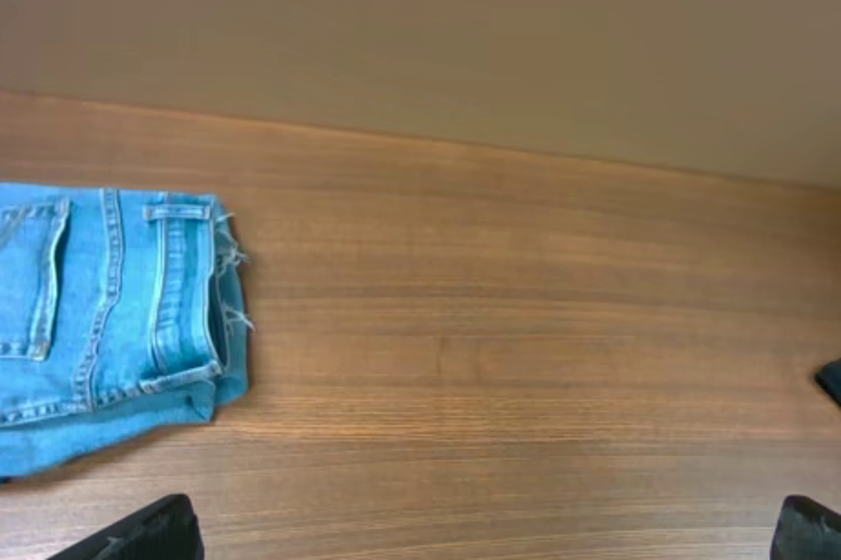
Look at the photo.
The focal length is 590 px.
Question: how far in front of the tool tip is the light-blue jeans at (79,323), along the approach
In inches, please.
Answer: 11.8 inches

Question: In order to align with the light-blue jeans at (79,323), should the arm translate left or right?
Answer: Left

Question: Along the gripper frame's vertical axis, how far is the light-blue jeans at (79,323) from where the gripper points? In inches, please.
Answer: 4.6 inches down

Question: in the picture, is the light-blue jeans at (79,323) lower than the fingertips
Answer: No

